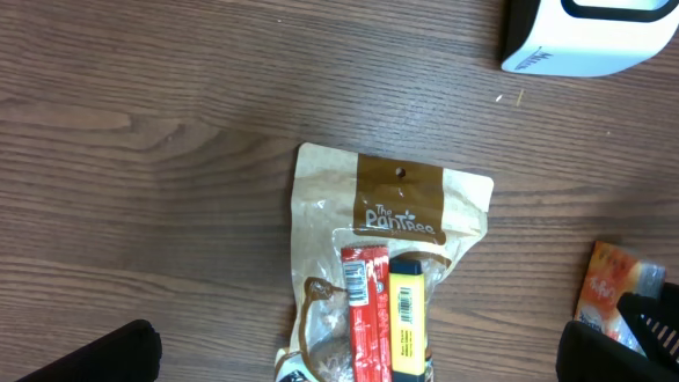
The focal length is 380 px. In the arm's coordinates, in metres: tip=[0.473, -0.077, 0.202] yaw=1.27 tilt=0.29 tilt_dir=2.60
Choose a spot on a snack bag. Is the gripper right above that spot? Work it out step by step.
Snack bag: pixel (408, 207)
Going straight down, the gripper lands at: (331, 216)
Gap right in the picture ≈ 0.056 m
Gap up in the picture ≈ 0.004 m
Picture right, in the arm's axes = (cos(yaw), sin(yaw)) = (cos(1.27), sin(1.27)) = (0.296, 0.955)
Picture up, in the arm's axes = (-sin(yaw), cos(yaw)) = (-0.955, 0.296)
Move = gap right · picture right + gap up · picture up = 0.056 · (0.296, 0.955) + 0.004 · (-0.955, 0.296) = (0.013, 0.055) m
New position = tip + move = (0.473, -0.077) + (0.013, 0.055) = (0.486, -0.022) m
Length of the move = √(0.013² + 0.055²) = 0.057 m
Lined up (within 0.02 m)? 0.057 ≥ 0.02, so no
